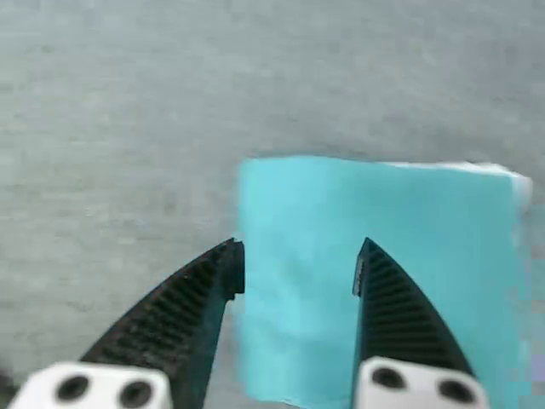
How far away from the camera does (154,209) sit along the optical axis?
25.5 cm

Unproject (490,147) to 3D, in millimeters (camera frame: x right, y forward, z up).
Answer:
(154, 268, 36)

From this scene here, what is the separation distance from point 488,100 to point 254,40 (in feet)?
0.552

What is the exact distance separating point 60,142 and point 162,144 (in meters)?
0.066

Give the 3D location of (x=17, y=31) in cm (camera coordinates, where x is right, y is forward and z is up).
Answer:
(-17.0, 26.2, 11.4)

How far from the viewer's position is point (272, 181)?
232mm

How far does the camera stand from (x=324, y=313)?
215mm

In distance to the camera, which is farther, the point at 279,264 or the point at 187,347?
the point at 279,264

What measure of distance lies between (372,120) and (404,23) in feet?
0.243

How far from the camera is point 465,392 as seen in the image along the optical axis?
7.4 cm

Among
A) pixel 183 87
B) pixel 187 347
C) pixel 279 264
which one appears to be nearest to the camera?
pixel 187 347

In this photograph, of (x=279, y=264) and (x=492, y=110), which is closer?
(x=279, y=264)

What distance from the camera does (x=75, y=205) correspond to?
25.3 centimetres

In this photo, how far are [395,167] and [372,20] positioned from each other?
113 mm

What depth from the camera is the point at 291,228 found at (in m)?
0.224

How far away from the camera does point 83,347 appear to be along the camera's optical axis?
0.810 feet

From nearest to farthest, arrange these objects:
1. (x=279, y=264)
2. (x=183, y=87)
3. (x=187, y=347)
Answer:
(x=187, y=347), (x=279, y=264), (x=183, y=87)

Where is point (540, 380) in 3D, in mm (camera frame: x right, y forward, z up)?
(182, 256, -121)

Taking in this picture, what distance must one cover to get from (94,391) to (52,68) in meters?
0.253

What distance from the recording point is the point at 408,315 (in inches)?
3.82

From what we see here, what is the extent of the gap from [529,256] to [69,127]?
0.320 metres

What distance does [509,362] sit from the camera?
9.00 inches

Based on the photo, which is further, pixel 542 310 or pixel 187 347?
pixel 542 310
